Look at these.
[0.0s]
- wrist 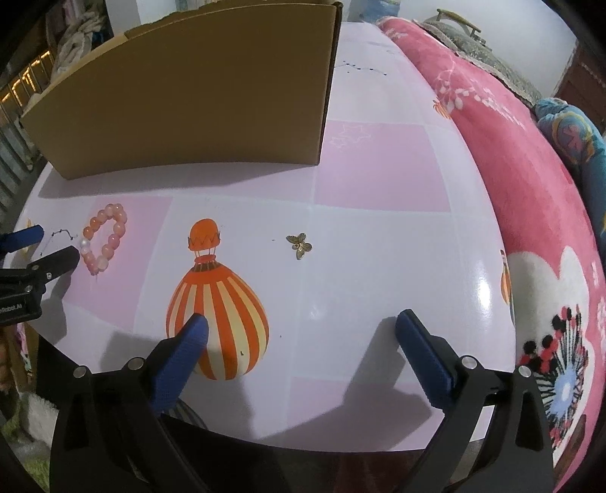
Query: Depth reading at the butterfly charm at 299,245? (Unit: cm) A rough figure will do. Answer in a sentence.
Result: Looking through the camera, the butterfly charm at 299,245 is about 13 centimeters away.
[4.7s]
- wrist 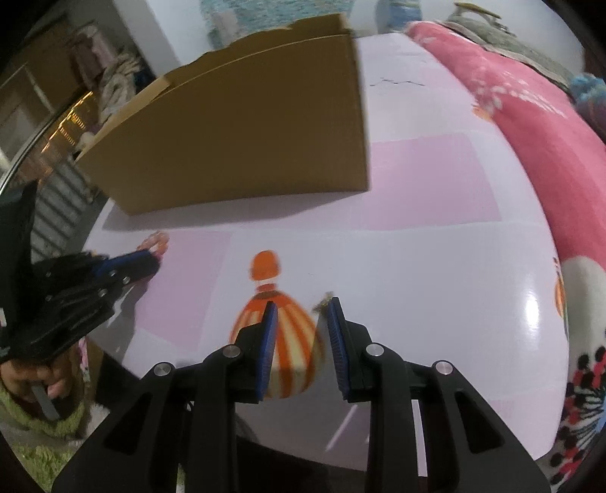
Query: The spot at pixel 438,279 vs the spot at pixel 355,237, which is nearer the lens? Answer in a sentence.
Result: Looking at the spot at pixel 438,279 and the spot at pixel 355,237, the camera sits closer to the spot at pixel 438,279.
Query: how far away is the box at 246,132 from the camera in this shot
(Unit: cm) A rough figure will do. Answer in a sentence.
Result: The range from the camera to the box at 246,132 is 13 centimeters.
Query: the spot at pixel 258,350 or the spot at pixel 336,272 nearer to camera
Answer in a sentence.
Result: Looking at the spot at pixel 258,350 and the spot at pixel 336,272, what sits nearer the lens is the spot at pixel 258,350.
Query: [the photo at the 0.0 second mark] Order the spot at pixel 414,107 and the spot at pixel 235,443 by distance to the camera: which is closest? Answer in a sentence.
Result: Comparing the spot at pixel 414,107 with the spot at pixel 235,443, the nearer to the camera is the spot at pixel 235,443.
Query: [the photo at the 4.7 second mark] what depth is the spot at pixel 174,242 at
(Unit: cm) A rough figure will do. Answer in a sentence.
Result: Relative to the camera, the spot at pixel 174,242 sits at a depth of 19 centimeters.
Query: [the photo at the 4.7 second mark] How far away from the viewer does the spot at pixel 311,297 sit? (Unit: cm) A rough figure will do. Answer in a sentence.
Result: Along the camera's viewing axis, the spot at pixel 311,297 is 13 centimeters out.
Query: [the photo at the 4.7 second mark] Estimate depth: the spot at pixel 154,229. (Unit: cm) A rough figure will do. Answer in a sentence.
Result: The camera's distance to the spot at pixel 154,229 comes out to 21 centimeters.
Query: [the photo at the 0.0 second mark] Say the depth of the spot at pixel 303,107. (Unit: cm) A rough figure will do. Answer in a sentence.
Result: Along the camera's viewing axis, the spot at pixel 303,107 is 11 centimeters out.
